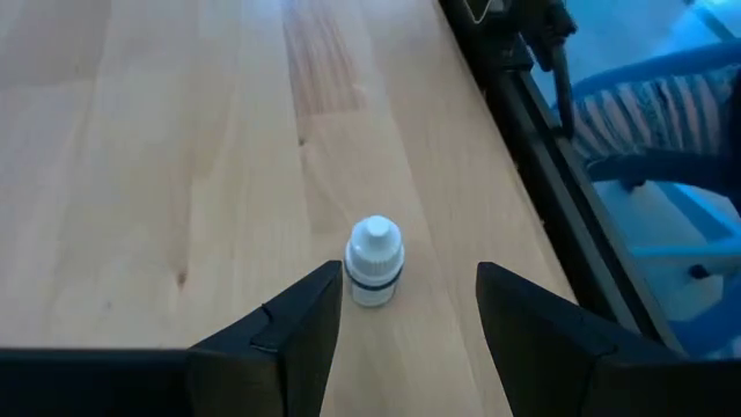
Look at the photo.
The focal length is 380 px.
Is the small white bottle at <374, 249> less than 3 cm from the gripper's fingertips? yes
